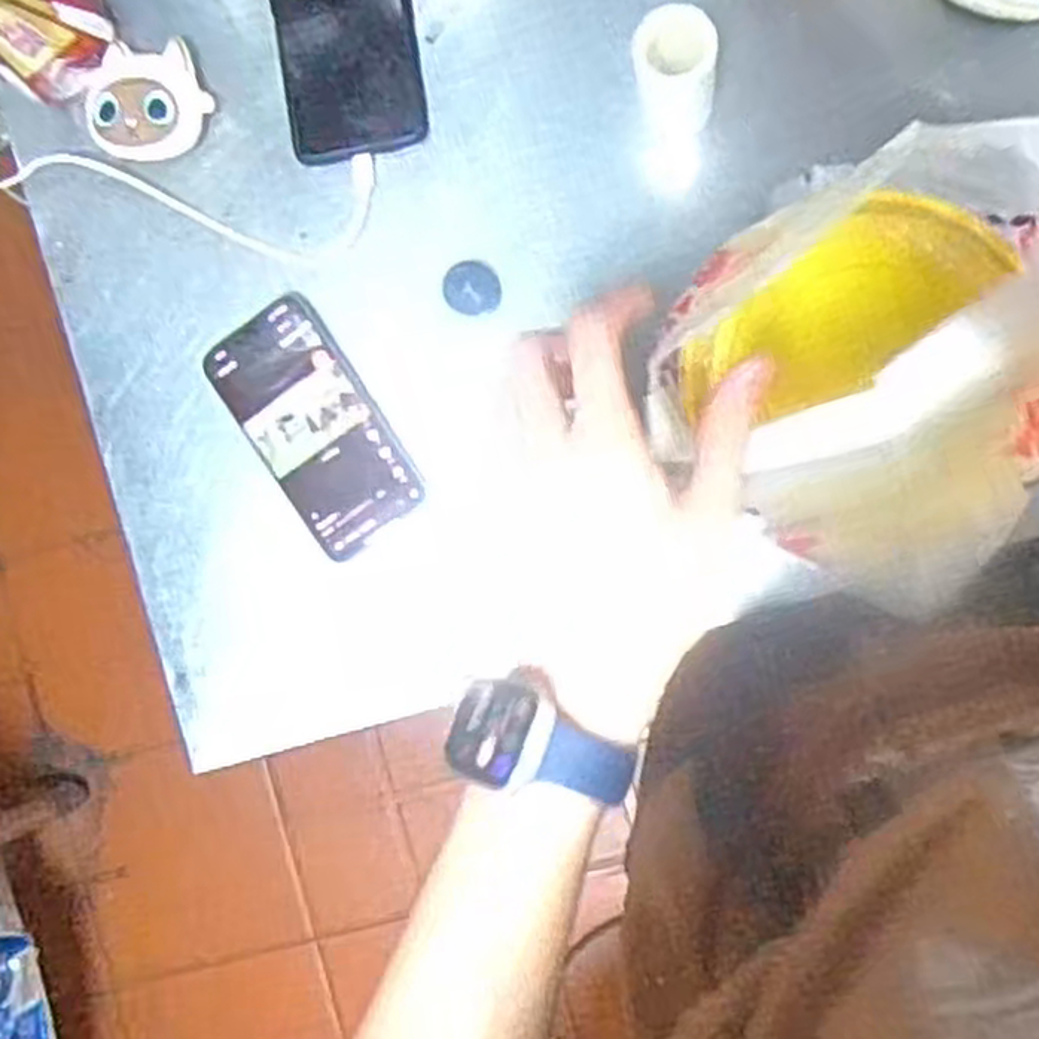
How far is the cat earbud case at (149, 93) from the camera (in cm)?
62.1
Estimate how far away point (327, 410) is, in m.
0.616
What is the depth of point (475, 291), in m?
0.603
